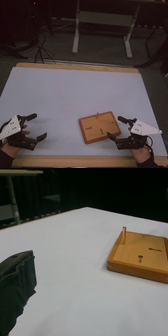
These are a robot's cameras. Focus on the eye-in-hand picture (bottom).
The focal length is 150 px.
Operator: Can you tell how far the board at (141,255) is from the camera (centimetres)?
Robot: 30
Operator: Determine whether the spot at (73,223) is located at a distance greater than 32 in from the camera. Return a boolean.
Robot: false
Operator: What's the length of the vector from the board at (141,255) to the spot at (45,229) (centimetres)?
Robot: 30
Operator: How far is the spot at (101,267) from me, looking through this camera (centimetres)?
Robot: 29
